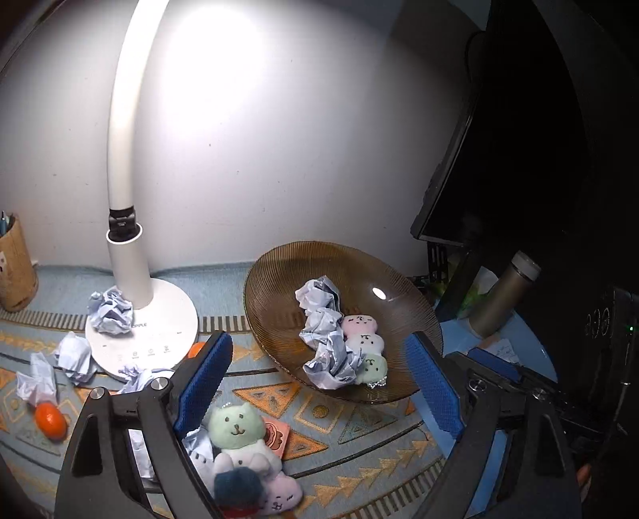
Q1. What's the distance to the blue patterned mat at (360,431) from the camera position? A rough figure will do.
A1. Looks like 0.23 m.

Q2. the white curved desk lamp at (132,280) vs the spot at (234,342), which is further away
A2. The spot at (234,342) is deeper.

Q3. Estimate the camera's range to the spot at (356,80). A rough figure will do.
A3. 0.25 m.

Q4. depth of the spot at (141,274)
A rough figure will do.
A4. Roughly 0.23 m from the viewpoint.

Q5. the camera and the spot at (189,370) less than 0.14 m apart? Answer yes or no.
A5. yes

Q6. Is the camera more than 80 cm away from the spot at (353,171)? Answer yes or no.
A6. no

